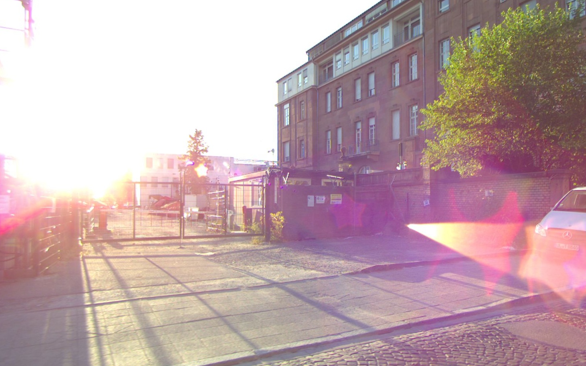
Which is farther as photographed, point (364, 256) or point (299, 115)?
point (299, 115)

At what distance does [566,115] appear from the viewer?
1141cm

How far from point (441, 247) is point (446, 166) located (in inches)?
163

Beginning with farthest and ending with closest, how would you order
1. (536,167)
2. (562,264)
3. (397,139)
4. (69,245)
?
(397,139) > (536,167) > (69,245) > (562,264)

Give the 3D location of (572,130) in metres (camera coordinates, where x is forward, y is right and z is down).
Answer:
(13.51, 9.84, -1.80)

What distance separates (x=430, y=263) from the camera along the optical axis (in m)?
8.97

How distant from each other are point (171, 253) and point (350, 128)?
30733 mm

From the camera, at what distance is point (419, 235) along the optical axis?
49.3ft

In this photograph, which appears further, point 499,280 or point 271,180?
point 271,180

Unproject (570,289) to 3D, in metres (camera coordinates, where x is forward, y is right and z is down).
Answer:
(6.96, 5.07, 1.87)

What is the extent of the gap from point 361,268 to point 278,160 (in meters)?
44.4

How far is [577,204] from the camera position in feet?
34.5

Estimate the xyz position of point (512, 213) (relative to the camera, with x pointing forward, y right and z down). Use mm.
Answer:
(12907, 7388, 992)

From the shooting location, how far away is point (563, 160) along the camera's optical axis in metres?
12.4

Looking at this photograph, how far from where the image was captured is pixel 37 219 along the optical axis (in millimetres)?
7704

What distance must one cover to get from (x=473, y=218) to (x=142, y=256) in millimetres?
10482

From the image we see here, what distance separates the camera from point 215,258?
35.8 ft

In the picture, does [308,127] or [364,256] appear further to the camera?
[308,127]

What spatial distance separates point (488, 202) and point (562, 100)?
3.59 metres

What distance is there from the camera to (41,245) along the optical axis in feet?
26.2

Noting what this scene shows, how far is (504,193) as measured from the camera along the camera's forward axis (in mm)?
13248

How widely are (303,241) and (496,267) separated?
766 cm

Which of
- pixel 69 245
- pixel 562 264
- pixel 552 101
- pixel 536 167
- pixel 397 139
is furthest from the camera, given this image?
pixel 397 139
